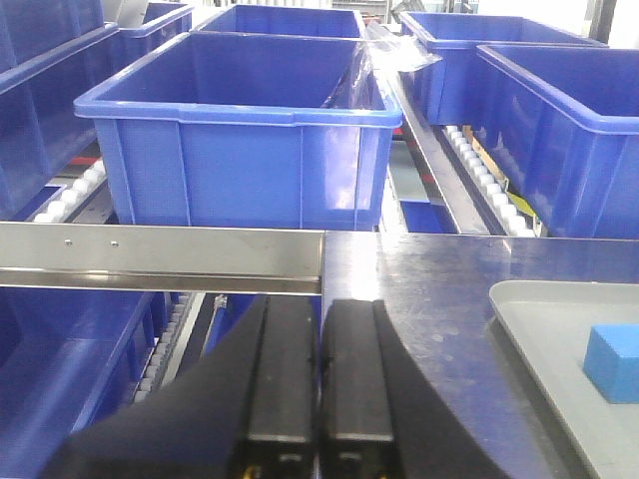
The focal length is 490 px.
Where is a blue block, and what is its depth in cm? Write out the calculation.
Location: (621, 362)
Opposite edges: (611, 324), (611, 402)
Apparent span = 402 - 324 = 78 px
Real span: about 4.8 cm
Distance = focal length * real span / apparent span = 490 * 4.8 / 78 = 30.2 cm
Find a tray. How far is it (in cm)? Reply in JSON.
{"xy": [519, 310], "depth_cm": 40.4}
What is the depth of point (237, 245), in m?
0.597
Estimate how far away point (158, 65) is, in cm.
74.7
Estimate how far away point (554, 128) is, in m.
0.620
